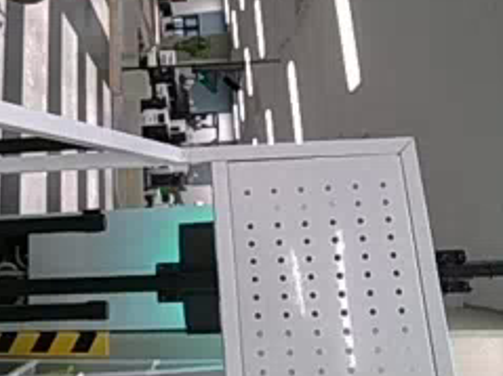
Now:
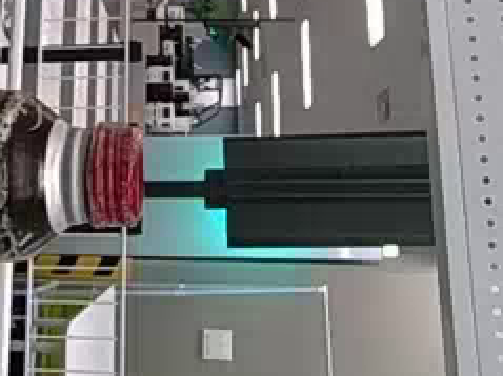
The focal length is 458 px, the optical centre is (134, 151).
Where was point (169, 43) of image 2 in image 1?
[162, 85]
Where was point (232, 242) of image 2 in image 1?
[190, 329]
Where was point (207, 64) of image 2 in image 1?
[203, 101]
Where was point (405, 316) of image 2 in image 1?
out of view
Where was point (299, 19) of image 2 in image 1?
[285, 61]
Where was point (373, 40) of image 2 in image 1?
[351, 85]
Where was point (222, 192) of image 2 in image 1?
[176, 285]
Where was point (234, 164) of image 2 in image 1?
[190, 256]
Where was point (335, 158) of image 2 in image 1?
hidden
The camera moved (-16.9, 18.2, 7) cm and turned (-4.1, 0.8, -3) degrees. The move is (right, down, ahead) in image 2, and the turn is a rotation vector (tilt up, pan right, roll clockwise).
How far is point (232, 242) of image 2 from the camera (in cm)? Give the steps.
In image 1: (190, 329)
Lens distortion: small
Corrected for the turn = (190, 329) rotated by (4.1, -0.8, 3) degrees = (174, 294)
Disparity in x = 174 - 232 = -58 px
Pixels from centre = 174 - 134 = 40 px
Depth = (focal length * move right - pixels from centre * move ahead) / disparity = (458 * (-16.9) - 40 * 7) / (-58) = (-7740.2 - 280) / (-58) = -8020.2 / (-58) = 138.3 cm
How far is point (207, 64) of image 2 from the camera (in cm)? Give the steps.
In image 1: (203, 101)
Lens distortion: small
Corrected for the turn = (203, 101) rotated by (4.1, -0.8, 3) degrees = (201, 71)
Disparity in y = 71 - 64 = 7 px, too small to triangulate
Estimated depth ~ 969.7 cm
